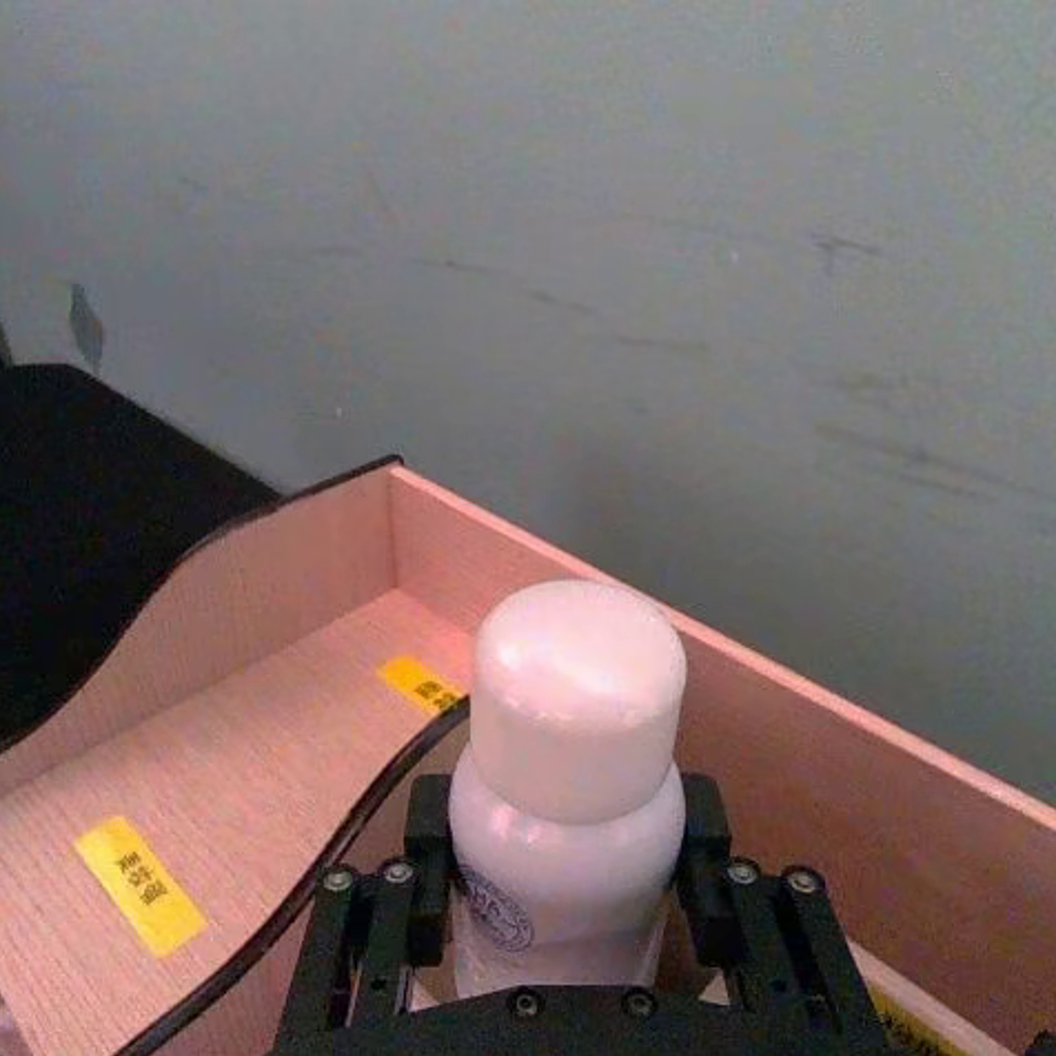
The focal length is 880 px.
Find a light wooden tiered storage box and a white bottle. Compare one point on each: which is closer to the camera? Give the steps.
Light wooden tiered storage box: at (240, 719), depth ≈ 28.4 cm
White bottle: at (564, 797), depth ≈ 13.4 cm
Compare the depths: 13.4 < 28.4
Closer: white bottle
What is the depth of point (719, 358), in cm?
31.2
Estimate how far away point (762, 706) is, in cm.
23.2
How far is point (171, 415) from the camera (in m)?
0.66
